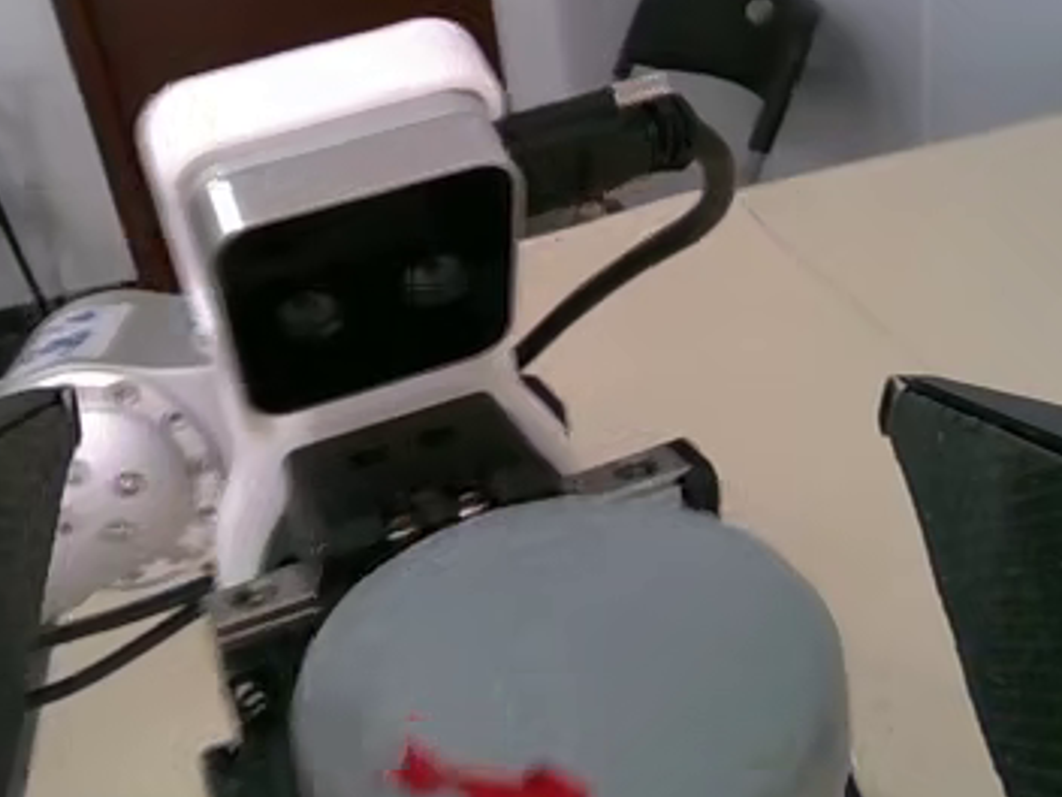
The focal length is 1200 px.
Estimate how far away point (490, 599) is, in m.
0.108
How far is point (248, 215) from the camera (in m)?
0.151
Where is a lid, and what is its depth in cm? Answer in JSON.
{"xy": [574, 732], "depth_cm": 9.3}
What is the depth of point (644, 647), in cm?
10.0
